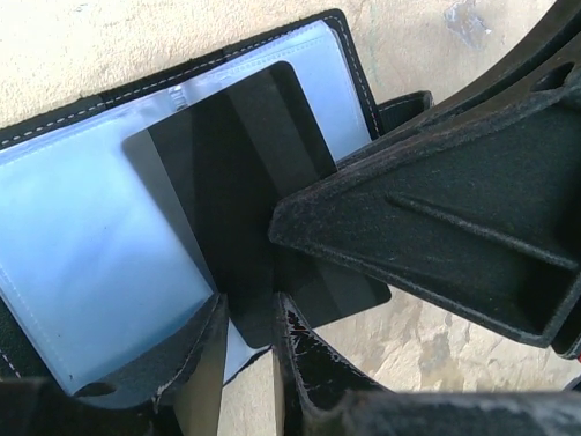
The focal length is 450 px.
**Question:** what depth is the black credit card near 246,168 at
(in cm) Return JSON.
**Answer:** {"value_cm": 13.3}

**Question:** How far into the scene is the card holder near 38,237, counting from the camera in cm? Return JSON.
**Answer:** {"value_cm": 11.8}

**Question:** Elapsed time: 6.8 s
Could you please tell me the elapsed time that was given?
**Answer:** 6.8 s

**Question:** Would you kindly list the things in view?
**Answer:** In view are a black card, a card holder with clear sleeves and black stitched edges, black gripper parts and a worn beige surface.

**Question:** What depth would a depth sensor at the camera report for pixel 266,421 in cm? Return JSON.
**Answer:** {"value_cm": 17.3}

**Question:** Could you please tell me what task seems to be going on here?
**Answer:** Handling a card at a holder

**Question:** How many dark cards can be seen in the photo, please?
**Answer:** There is one dark card.

